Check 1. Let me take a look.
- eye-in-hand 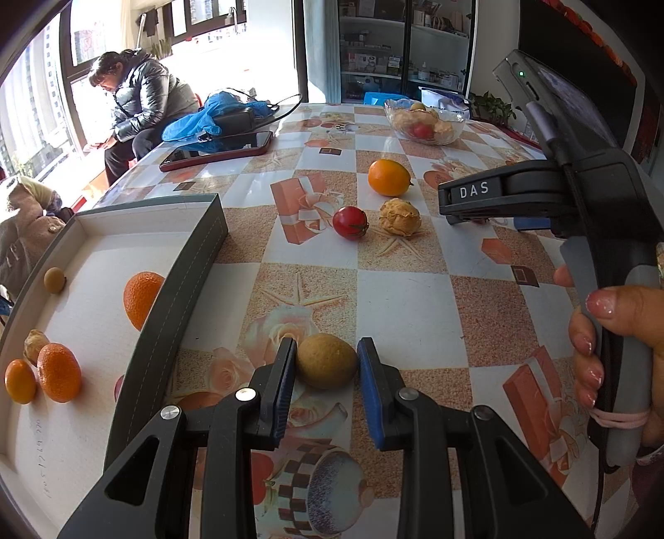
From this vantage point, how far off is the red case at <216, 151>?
28.2 centimetres.
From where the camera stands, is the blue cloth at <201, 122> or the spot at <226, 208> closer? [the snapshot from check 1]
It looks like the spot at <226, 208> is nearer.
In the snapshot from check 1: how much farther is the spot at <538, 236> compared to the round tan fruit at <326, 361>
Just about 8.6 centimetres.
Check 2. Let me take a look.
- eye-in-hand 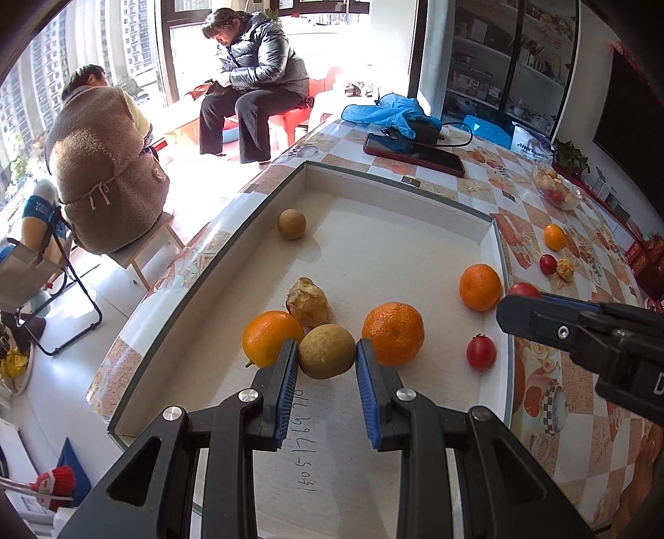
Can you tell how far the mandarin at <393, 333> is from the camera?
The depth is 13.5 centimetres.
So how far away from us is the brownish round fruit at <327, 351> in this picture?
That's 10.7 centimetres.
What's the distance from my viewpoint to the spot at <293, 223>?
Roughly 20.5 centimetres.
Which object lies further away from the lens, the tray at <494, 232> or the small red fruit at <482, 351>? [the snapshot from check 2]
It's the tray.
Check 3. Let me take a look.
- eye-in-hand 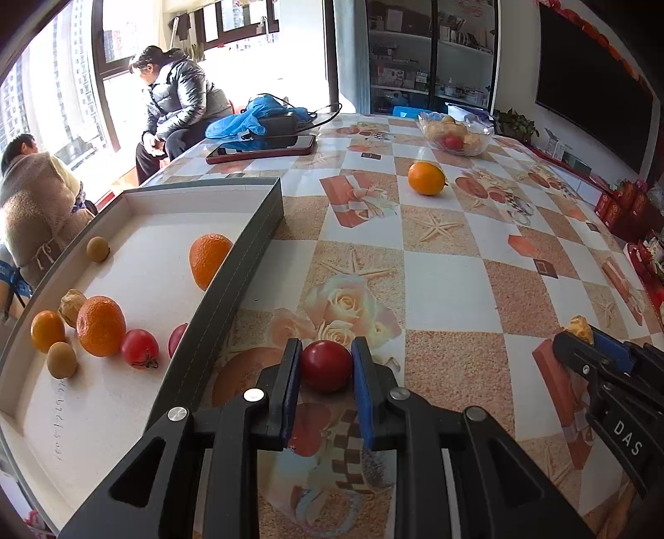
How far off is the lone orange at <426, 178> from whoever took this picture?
I'd estimate 21.3 centimetres.
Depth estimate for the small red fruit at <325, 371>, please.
10.3 centimetres.
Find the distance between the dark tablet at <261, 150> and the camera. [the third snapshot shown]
Maybe 31.7 centimetres.
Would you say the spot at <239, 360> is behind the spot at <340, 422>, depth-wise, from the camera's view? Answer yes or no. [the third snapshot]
yes
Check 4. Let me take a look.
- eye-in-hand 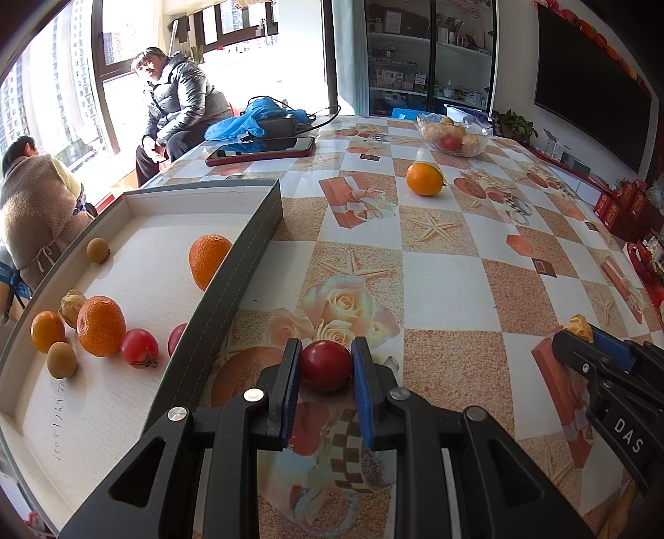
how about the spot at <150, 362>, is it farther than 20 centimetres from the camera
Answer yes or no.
no
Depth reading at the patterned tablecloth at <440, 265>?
That's 16.6 centimetres.
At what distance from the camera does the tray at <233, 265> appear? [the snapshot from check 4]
Close to 13.6 centimetres.
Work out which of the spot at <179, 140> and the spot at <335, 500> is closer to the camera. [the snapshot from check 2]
The nearer one is the spot at <335, 500>.
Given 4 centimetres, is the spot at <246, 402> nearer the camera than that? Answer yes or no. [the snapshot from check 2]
no
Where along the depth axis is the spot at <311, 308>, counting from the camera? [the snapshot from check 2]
It's about 15.4 centimetres away.
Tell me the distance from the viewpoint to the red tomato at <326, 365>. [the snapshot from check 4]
The depth is 10.3 centimetres.
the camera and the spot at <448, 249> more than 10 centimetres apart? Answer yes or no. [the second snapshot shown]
yes
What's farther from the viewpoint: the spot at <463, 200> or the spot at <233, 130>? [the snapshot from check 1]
The spot at <233, 130> is deeper.
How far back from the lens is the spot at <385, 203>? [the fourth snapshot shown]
22.3 centimetres or so.
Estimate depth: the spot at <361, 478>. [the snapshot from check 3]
Its depth is about 8.5 centimetres.
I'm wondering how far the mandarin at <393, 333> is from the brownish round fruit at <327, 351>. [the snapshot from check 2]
My estimate is 4.6 centimetres.
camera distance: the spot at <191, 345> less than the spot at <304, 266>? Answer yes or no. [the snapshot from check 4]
yes
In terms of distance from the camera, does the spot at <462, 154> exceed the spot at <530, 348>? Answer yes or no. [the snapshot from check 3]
yes
